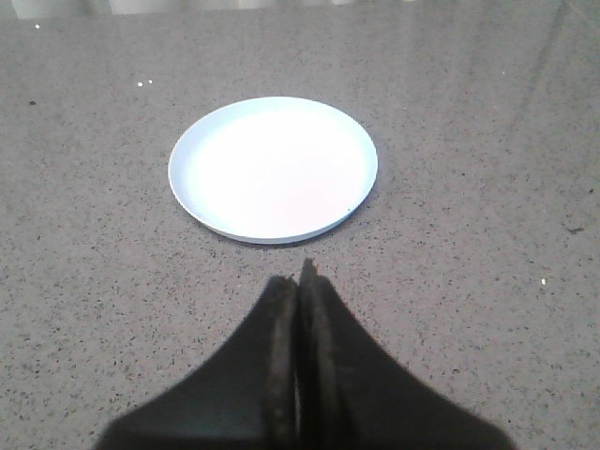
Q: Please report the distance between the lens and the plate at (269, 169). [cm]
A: 43 centimeters
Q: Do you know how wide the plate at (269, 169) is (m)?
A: 0.18 meters
